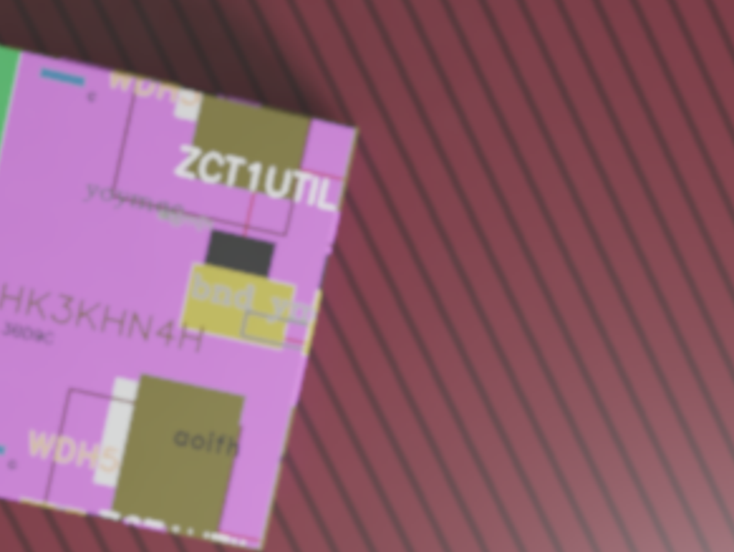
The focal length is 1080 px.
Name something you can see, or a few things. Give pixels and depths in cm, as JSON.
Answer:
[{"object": "box", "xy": [79, 286], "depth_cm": 22.5}]

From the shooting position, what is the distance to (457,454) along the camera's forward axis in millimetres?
264

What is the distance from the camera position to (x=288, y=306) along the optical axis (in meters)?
0.227

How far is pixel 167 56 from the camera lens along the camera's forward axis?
0.828 feet

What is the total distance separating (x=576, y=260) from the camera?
261mm

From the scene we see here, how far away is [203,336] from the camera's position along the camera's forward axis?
0.743ft
